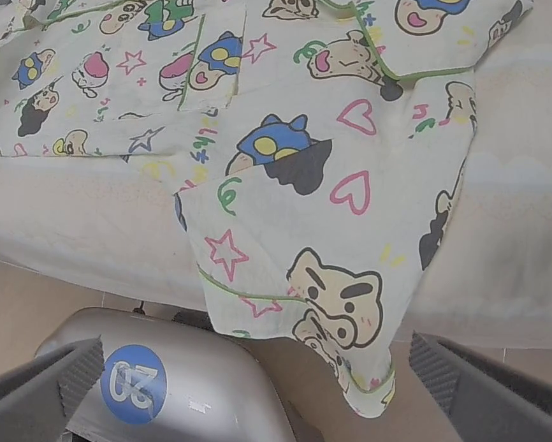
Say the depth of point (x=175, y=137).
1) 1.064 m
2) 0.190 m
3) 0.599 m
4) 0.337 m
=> 2) 0.190 m
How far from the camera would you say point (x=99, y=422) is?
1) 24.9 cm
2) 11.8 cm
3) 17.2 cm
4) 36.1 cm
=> 4) 36.1 cm
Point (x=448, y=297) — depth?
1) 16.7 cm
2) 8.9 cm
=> 1) 16.7 cm
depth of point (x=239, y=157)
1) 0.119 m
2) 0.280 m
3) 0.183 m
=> 3) 0.183 m
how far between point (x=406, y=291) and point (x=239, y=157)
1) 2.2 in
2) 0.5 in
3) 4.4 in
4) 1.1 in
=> 3) 4.4 in
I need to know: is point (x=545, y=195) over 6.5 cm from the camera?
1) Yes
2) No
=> 1) Yes
